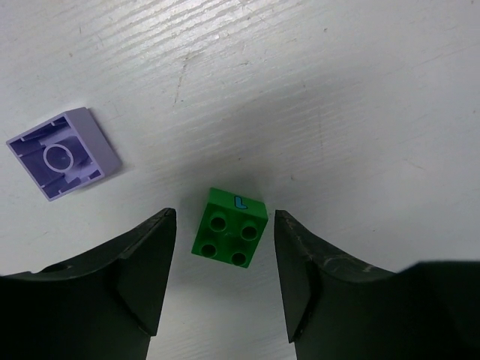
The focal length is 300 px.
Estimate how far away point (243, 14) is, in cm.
13.0
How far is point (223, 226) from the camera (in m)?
0.143
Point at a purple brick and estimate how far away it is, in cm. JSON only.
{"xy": [65, 152], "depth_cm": 13.8}
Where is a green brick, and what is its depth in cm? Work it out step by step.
Location: (229, 227)
Opposite edges: (221, 261), (241, 196)
Size in pixels = √((241 - 221)² + (261 - 196)²) = 68 px
Real size ≈ 3.5 cm
Distance = focal length × real size / size in pixels = 300 × 3.5 / 68 = 15.4 cm
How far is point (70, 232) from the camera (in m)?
0.168
